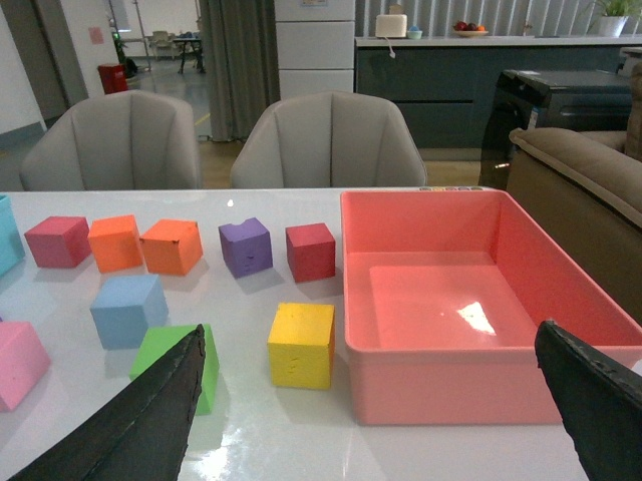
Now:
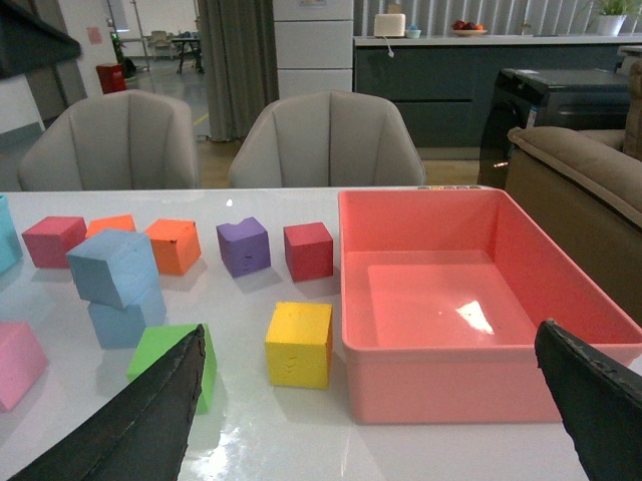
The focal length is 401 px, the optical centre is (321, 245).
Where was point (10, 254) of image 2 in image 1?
[12, 253]
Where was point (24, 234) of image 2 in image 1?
[27, 234]
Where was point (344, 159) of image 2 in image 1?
[346, 160]
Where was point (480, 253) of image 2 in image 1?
[483, 254]
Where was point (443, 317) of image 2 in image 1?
[445, 318]
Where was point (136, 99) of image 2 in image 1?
[138, 99]
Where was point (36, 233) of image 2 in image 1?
[39, 233]
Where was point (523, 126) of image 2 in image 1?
[524, 127]
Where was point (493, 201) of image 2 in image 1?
[495, 202]
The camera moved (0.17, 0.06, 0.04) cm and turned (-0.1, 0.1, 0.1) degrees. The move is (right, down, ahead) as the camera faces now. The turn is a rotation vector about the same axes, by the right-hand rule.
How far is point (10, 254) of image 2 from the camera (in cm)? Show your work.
Match in image 1: (12, 253)
Lens distortion: small
Corrected for the turn = (12, 253) rotated by (0.1, -0.1, -0.1) degrees = (11, 253)
Parallax in x = 11 - 10 = 1 px, too small to triangulate
Depth ~ 61.8 cm
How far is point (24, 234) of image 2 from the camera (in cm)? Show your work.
Match in image 1: (27, 234)
Lens distortion: small
Corrected for the turn = (27, 234) rotated by (0.1, -0.1, -0.1) degrees = (26, 234)
Parallax in x = 26 - 24 = 2 px, too small to triangulate
Depth ~ 58.9 cm
